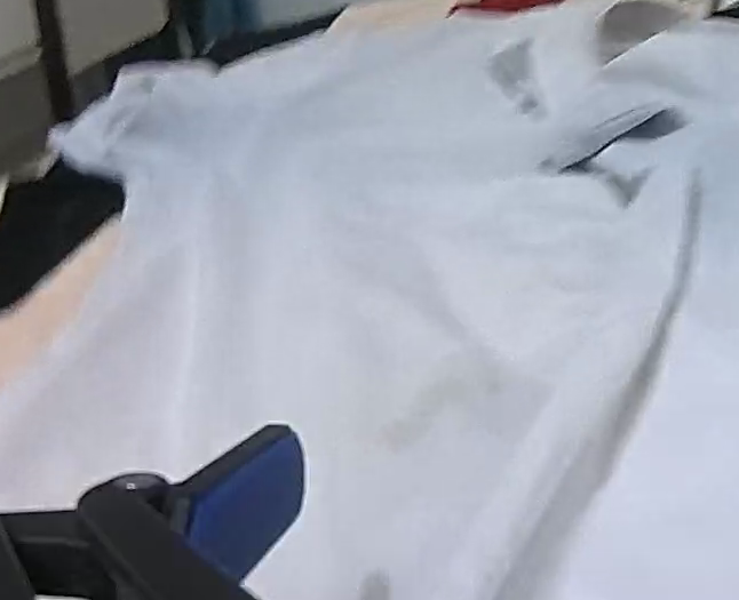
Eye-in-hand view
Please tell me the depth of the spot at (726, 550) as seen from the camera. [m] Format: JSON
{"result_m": 0.188}
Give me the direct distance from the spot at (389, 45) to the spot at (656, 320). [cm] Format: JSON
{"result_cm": 33.7}
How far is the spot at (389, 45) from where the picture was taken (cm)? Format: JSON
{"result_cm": 54.0}
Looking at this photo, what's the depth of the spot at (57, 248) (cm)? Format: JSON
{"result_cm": 42.3}
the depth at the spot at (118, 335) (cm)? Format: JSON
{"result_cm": 34.8}
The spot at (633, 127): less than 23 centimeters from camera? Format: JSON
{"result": false}
